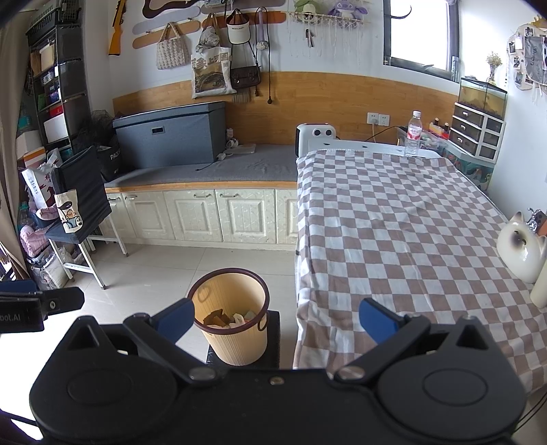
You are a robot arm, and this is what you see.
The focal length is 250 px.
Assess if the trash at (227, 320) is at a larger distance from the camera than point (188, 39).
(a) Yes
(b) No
(b) No
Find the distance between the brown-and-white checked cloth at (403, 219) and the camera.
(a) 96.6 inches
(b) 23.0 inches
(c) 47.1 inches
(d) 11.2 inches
(b) 23.0 inches
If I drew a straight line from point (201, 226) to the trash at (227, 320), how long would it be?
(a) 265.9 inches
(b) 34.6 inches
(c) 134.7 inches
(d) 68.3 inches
(b) 34.6 inches
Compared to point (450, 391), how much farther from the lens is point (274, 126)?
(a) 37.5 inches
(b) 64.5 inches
(b) 64.5 inches
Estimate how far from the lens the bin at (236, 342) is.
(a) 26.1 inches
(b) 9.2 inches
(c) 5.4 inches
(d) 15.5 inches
(a) 26.1 inches
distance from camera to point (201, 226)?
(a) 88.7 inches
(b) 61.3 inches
(b) 61.3 inches
